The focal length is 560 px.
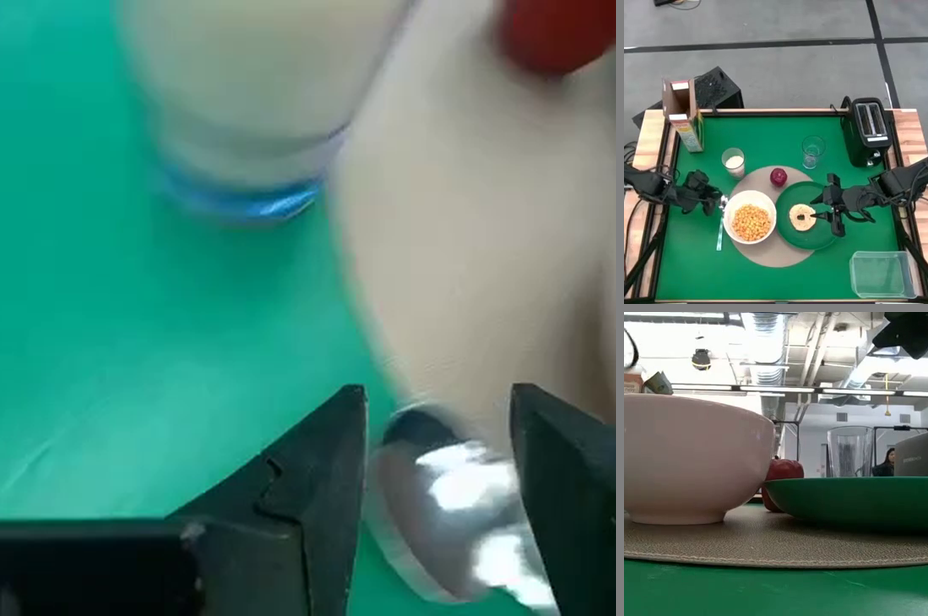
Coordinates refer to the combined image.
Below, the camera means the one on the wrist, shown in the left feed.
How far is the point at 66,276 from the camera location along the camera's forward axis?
175mm

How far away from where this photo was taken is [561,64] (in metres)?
0.243

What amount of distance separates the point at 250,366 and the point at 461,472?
7.2 centimetres

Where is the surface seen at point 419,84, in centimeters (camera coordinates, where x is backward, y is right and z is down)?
(-23.7, 4.9, -9.7)

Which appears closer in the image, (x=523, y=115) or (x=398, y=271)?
(x=398, y=271)

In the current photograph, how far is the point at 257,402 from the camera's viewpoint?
0.168 meters

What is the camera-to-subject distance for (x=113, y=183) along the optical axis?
191 millimetres

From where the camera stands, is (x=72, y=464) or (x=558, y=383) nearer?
(x=72, y=464)

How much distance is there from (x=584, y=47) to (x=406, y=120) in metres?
0.089

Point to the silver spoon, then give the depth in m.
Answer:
(455, 502), 0.161 m

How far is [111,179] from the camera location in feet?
0.628

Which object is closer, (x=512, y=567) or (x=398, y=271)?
(x=512, y=567)

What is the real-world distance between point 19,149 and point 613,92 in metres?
0.263

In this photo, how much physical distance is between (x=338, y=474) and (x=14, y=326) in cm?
12.6

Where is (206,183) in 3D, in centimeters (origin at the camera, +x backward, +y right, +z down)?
(-16.8, -2.9, -3.6)

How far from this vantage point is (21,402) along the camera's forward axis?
0.158 meters

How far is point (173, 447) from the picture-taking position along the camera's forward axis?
0.159 metres

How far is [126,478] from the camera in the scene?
154 millimetres
